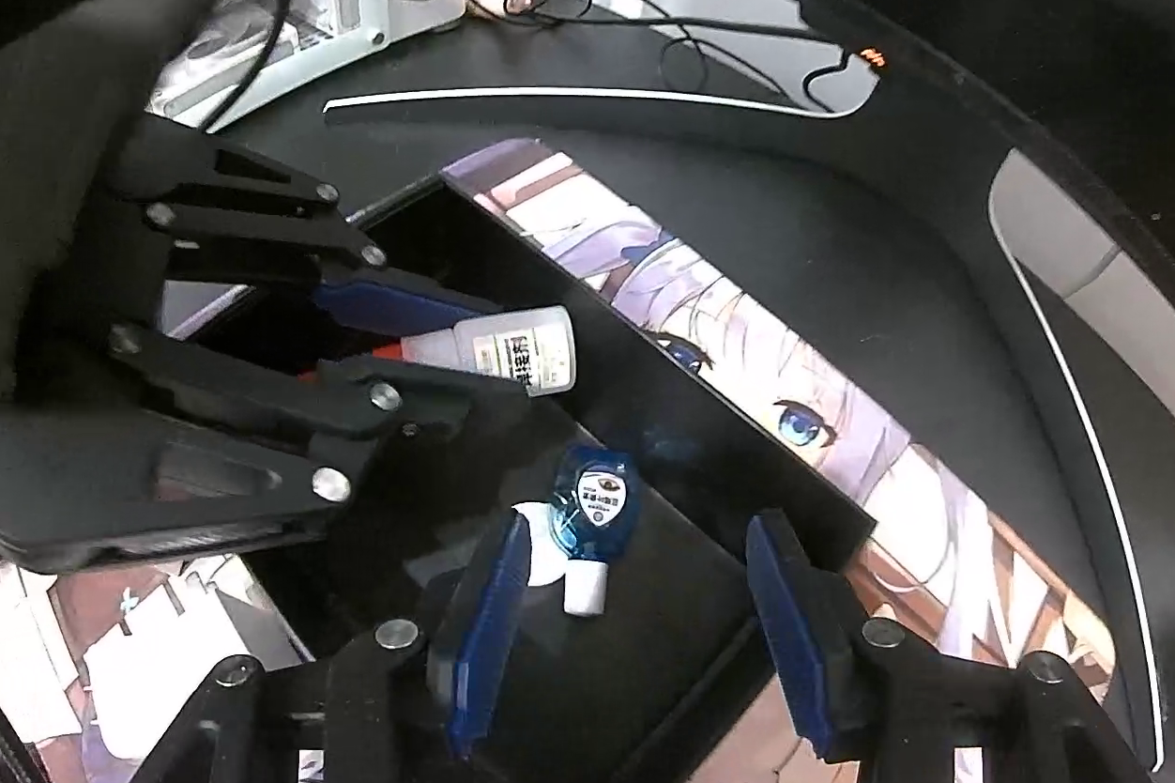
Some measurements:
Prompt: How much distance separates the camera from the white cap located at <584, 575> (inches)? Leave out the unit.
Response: 7.0

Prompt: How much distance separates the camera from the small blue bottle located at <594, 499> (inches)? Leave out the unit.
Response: 7.2

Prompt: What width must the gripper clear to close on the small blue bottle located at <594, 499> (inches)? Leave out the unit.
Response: 1.0

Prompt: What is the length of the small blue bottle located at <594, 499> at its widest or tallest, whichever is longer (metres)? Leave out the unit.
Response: 0.056

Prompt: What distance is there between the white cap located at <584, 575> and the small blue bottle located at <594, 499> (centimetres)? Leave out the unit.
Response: 2.5

